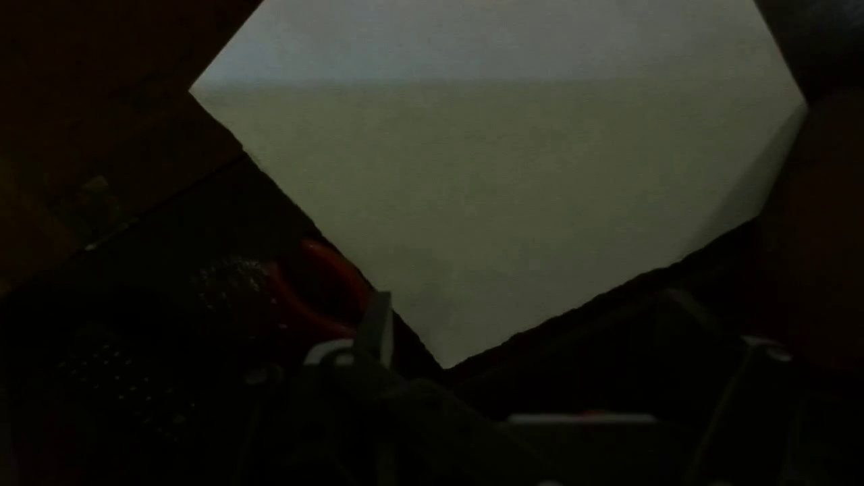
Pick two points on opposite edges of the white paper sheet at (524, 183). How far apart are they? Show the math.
Actual size ≈ 30.9 cm
Opposite edges: (277, 183), (771, 183)
Size in the image = 771 − 277 = 494 px
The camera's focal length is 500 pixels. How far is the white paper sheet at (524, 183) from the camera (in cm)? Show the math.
Distance from the camera = focal length × actual size ÷ size in the image = 500 × 30.9 ÷ 494 = 31.3 cm
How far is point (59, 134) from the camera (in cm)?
27.7
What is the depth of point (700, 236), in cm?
33.3
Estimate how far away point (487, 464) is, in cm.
7.5
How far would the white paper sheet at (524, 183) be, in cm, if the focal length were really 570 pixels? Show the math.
Distance from the camera = focal length × actual size ÷ size in the image = 570 × 30.9 ÷ 494 = 35.7 cm
